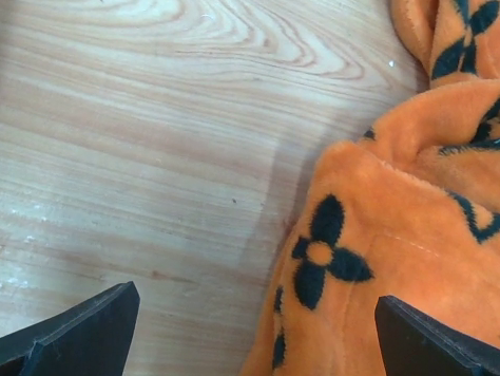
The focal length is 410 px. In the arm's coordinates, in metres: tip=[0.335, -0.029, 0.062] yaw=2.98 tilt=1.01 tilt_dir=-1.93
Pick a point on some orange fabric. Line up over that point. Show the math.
Orange fabric: pixel (454, 210)
Spot straight below the gripper: (224, 297)
Gap right in the image ≈ 0.090 m
Gap up in the image ≈ 0.040 m
Image right, in the arm's axes = (cos(yaw), sin(yaw)) = (cos(2.98), sin(2.98)) = (-0.987, 0.161)
Image up, in the arm's axes = (-sin(yaw), cos(yaw)) = (-0.161, -0.987)
Move = gap right × image right + gap up × image up = 0.090 × (-0.987, 0.161) + 0.040 × (-0.161, -0.987) = (-0.095, -0.025) m
Goal = tip + move = (0.335, -0.029) + (-0.095, -0.025) = (0.240, -0.054) m
Distance to move = √((-0.095)² + (-0.025)²) = 0.098 m
Lined up before moving (within 0.02 m)? 0.098 ≥ 0.02, so no
